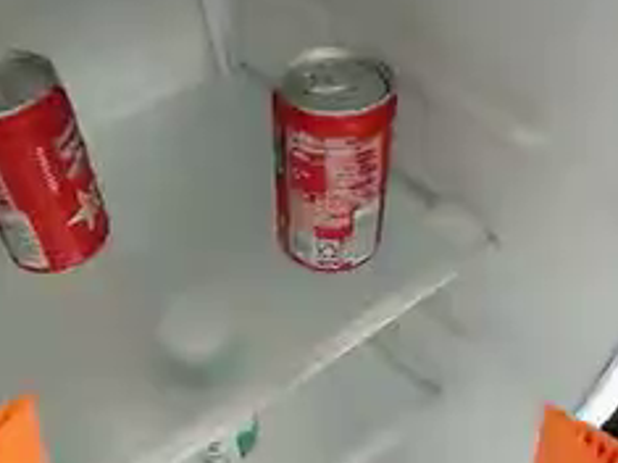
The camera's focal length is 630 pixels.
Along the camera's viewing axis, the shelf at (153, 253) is 35.7 centimetres out.
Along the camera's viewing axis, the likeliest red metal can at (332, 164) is 28.2 centimetres out.
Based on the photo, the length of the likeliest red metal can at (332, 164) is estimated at 11.1 centimetres.
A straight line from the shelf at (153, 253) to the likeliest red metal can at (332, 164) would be 12.9 centimetres long.
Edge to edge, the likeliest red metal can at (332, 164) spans 5.4 centimetres.
